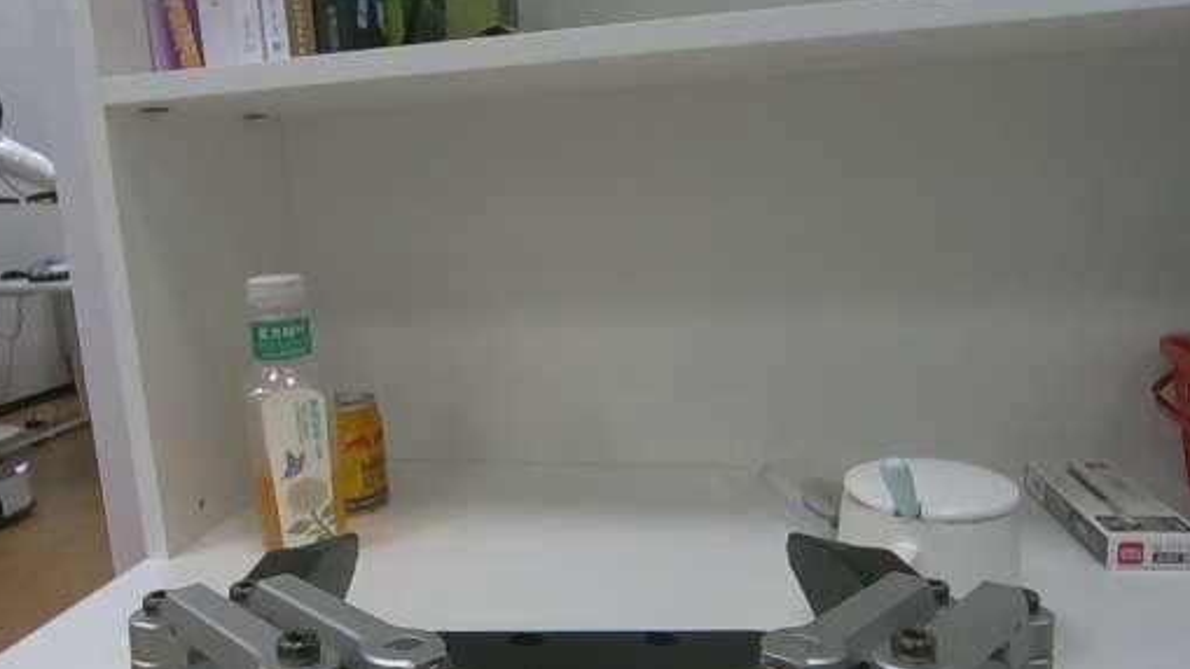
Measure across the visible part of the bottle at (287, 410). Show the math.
Real size: about 5.5 cm
Endpoints: (248, 415), (327, 405)
Apparent size = sqrt((327 - 248)^2 + (415 - 405)^2) = 80 px
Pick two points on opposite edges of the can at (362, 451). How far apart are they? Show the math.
Real size: about 9.4 cm
Endpoints: (361, 393), (364, 510)
Apparent size = sqrt((364 - 361)^2 + (510 - 393)^2) = 117 px
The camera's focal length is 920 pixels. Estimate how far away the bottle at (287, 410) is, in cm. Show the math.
Depth = focal length * real size / apparent size = 920 * 5.5 / 80 = 63.2 cm
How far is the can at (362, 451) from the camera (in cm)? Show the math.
Depth = focal length * real size / apparent size = 920 * 9.4 / 117 = 73.9 cm
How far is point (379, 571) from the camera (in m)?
0.633
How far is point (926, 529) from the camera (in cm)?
43.7
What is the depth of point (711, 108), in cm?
74.5
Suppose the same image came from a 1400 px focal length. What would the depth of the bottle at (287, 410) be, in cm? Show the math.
Depth = focal length * real size / apparent size = 1400 * 5.5 / 80 = 96.2 cm
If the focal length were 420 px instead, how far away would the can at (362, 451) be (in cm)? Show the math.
Depth = focal length * real size / apparent size = 420 * 9.4 / 117 = 33.7 cm
